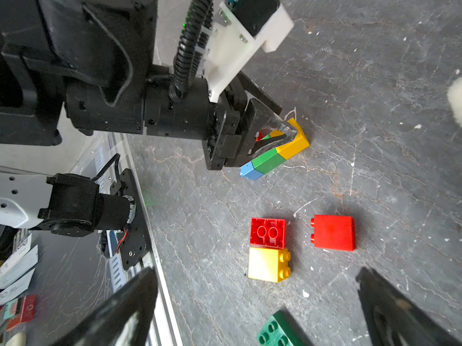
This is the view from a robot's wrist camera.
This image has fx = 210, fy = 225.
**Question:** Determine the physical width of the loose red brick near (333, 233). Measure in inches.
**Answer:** 1.6in.

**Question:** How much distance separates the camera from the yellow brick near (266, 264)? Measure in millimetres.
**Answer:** 244mm.

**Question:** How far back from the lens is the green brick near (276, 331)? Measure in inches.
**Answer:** 9.1in.

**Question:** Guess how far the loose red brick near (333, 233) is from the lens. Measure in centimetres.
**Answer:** 22.0cm.

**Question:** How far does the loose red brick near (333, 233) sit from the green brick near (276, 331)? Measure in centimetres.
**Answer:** 11.9cm.

